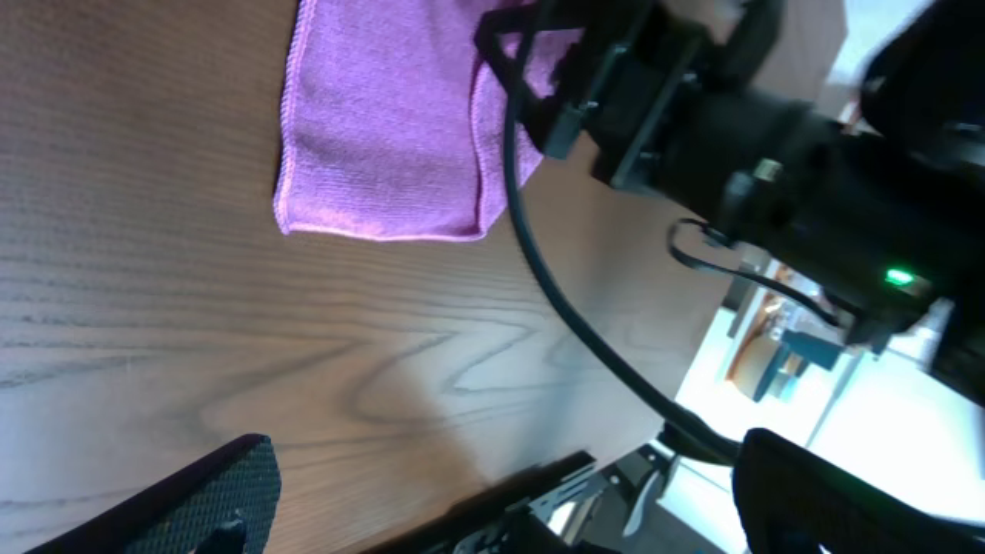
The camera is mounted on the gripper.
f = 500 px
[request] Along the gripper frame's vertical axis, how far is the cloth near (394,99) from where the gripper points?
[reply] 4.2 centimeters up.
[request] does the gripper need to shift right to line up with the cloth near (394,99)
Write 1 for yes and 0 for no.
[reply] 0
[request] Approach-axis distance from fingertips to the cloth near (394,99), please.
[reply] Approximately 19.9 centimeters.
